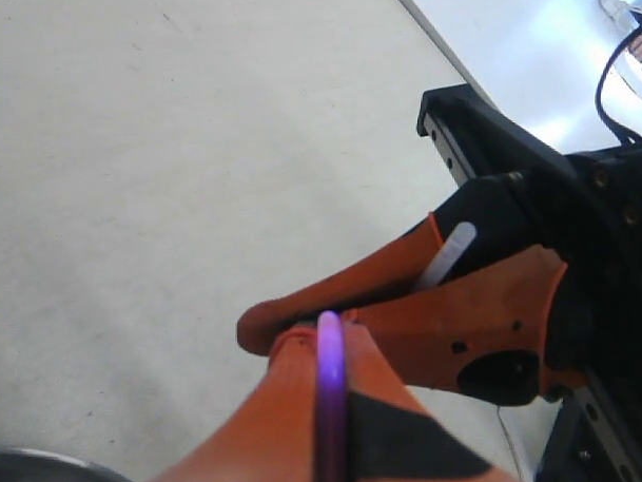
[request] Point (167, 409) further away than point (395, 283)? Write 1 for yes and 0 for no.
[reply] 1
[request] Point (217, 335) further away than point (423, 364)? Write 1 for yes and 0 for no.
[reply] 1
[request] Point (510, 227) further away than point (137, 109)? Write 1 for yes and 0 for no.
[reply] 0
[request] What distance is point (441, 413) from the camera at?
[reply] About 429 mm.
